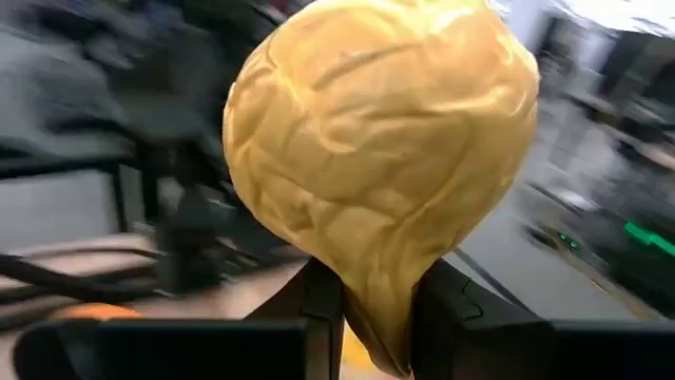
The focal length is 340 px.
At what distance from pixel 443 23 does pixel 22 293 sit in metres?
0.693

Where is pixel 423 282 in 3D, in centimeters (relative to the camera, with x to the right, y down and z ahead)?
(1.9, 2.0, 7.6)

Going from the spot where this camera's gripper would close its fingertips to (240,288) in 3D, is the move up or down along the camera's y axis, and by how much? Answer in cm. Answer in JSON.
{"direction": "down", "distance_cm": 16.0}

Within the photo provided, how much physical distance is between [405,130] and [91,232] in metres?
2.148

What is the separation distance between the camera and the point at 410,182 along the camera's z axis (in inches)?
2.97

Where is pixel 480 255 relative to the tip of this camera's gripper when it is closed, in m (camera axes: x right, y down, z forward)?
(0.949, 0.417, 2.184)

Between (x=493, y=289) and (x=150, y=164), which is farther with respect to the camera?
(x=493, y=289)

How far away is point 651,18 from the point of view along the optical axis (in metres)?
2.559

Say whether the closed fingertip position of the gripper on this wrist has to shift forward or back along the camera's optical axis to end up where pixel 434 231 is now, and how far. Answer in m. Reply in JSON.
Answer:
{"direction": "back", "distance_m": 0.031}

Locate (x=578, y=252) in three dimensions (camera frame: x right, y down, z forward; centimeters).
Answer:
(181.5, 46.4, 255.4)

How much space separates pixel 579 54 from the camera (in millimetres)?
3288

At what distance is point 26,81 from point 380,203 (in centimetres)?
138.7

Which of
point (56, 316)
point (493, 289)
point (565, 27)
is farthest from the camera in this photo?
point (565, 27)

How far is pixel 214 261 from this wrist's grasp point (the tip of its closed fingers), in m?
0.573

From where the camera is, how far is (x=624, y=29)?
2.729 meters

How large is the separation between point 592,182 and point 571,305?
147.0 centimetres

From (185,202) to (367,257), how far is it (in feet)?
1.685

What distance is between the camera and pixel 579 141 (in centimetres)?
319.4

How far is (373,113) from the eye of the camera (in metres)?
0.074

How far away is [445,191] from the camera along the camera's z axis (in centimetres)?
7.7

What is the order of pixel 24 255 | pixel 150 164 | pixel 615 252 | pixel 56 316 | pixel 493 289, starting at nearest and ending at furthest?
1. pixel 56 316
2. pixel 24 255
3. pixel 150 164
4. pixel 493 289
5. pixel 615 252

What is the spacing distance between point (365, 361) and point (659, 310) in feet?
8.925

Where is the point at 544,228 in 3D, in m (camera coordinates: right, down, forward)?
(1.663, 0.299, 2.728)

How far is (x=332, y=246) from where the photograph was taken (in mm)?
78

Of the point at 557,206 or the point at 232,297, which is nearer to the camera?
the point at 232,297

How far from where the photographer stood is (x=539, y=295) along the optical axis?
206.6cm

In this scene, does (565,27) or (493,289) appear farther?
(565,27)
